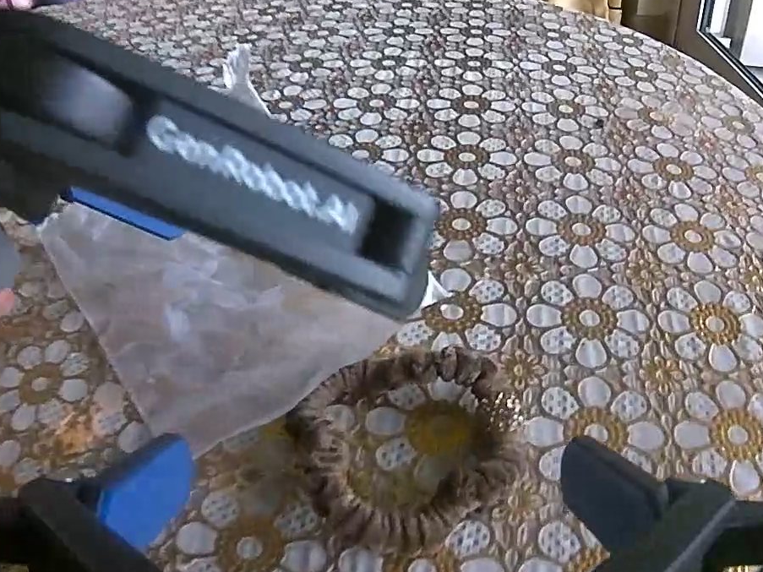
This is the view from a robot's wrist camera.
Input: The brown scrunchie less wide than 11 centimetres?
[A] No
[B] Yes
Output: [B] Yes
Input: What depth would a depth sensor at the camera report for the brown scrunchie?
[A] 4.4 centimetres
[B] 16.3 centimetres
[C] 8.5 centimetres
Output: [B] 16.3 centimetres
